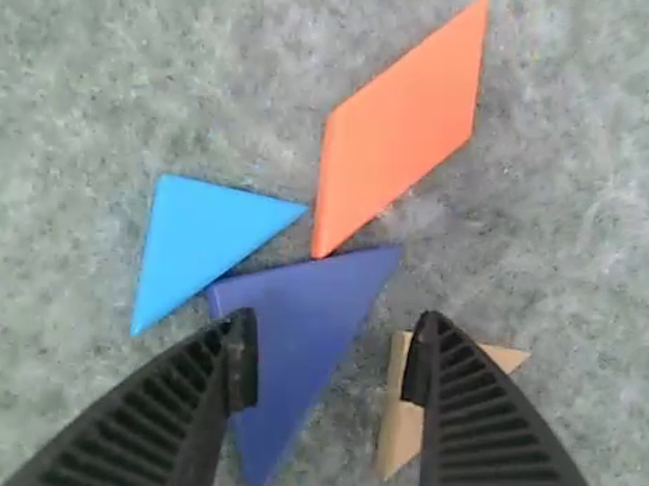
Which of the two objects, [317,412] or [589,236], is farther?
[589,236]

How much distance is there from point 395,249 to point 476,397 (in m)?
0.053

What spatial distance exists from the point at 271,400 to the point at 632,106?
0.130 m

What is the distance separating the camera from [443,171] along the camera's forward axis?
0.163 meters

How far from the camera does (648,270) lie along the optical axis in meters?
0.182

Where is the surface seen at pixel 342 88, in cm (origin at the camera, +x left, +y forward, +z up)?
(-0.4, 15.4, 3.8)

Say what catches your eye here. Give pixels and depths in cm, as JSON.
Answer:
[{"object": "dark blue triangle", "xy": [306, 313], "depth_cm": 14.3}]

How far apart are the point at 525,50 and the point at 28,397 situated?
149mm

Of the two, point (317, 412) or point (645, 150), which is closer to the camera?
point (317, 412)

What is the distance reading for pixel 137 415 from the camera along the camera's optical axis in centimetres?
9.5

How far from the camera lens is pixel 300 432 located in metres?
0.149

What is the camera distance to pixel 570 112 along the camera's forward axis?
17.5cm

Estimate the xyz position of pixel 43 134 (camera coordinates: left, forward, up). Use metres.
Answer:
(0.060, 0.133, 0.023)

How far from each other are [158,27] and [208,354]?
2.98 inches

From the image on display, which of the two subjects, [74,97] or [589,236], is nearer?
[74,97]

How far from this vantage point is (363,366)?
0.506 feet

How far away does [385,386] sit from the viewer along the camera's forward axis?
6.13 inches

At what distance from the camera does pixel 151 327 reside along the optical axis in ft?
0.454
